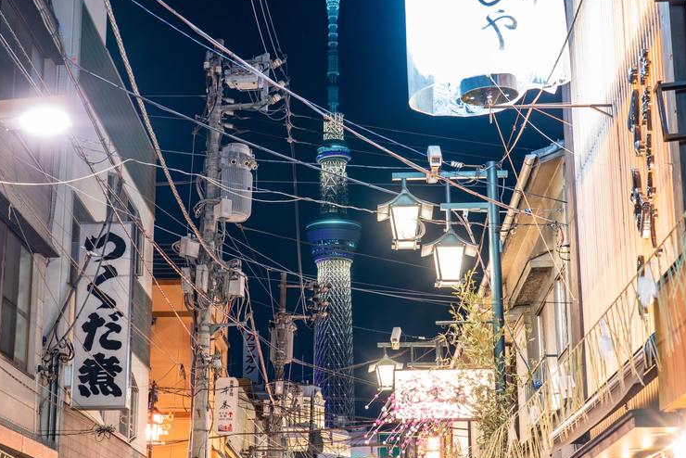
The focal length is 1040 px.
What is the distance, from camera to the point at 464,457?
28717 mm

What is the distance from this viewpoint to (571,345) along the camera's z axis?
623 inches

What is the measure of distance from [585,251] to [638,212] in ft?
13.6

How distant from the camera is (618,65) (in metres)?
12.7

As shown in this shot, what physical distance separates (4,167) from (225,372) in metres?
33.7

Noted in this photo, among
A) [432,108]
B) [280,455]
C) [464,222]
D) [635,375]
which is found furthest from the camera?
[280,455]

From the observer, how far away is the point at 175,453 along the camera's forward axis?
4620 cm

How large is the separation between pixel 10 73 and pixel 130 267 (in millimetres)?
5521

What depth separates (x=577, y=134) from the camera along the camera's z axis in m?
15.7

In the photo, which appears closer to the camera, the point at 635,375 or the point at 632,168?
the point at 635,375

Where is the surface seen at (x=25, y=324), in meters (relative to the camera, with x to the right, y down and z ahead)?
(-6.99, 2.11, 22.81)

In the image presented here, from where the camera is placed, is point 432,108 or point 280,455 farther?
point 280,455

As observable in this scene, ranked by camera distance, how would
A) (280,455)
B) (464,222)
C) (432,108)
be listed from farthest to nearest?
1. (280,455)
2. (464,222)
3. (432,108)

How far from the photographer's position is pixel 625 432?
1024 centimetres

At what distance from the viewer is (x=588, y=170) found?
14786mm

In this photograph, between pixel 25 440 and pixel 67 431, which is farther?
pixel 67 431

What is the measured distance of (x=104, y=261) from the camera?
24692mm

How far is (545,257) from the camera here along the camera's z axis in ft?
66.3

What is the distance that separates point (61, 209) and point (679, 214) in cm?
1841

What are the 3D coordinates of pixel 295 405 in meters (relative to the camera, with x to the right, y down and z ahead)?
(-2.66, 9.83, 58.04)

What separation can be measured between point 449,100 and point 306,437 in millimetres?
69457

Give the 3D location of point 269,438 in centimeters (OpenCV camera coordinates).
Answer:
(-404, 1145, 5716)

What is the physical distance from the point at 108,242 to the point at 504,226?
942 cm
